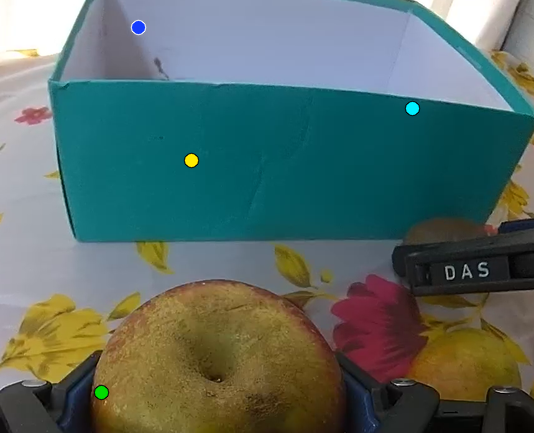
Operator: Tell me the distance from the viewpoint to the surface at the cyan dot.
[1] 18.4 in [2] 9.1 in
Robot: 2
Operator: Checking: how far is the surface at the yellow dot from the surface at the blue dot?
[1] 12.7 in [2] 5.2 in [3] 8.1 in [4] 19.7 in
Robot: 3
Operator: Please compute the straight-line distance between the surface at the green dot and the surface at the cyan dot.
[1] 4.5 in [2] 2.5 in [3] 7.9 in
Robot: 3
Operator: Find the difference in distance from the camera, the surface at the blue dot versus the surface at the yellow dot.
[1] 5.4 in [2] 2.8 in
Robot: 1
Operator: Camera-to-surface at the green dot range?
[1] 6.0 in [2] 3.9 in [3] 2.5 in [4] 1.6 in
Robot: 2
